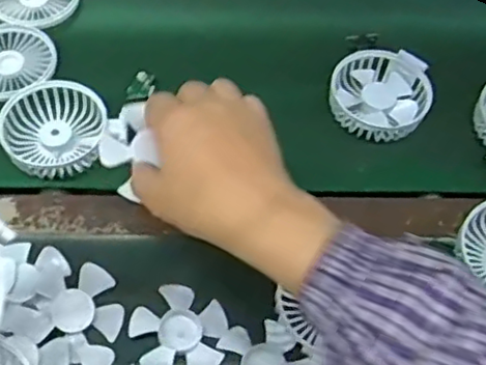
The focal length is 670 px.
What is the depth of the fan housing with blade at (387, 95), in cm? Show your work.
Opposite edges: (328, 97), (433, 97)
Real span ≈ 9.7 cm
Span in pixels = 433 - 328 = 105 px
Distance from the camera = focal length × real span / span in pixels = 670 × 9.7 / 105 = 61.9 cm
